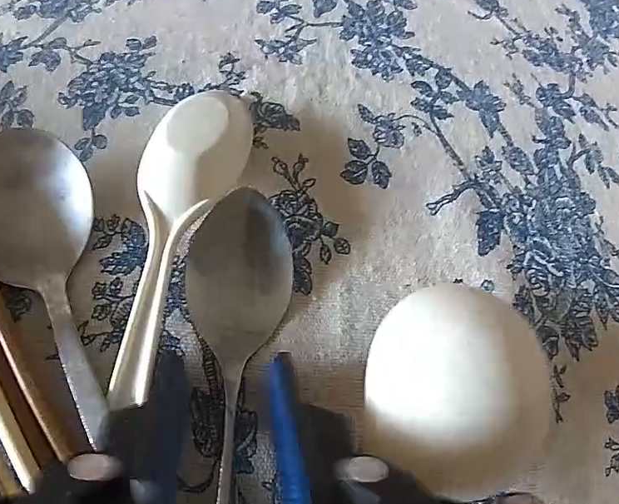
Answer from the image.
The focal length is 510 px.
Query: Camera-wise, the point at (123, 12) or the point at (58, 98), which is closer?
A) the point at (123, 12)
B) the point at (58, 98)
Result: B)
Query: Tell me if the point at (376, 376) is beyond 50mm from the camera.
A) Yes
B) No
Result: A)
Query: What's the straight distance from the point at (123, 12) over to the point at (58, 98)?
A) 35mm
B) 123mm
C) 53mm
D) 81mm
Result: C)
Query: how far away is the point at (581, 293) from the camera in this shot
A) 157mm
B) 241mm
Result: A)
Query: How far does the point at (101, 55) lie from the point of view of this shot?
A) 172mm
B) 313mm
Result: A)
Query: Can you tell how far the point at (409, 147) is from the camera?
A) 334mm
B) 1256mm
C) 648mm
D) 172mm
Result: D)
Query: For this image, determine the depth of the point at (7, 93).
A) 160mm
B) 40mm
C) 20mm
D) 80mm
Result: A)
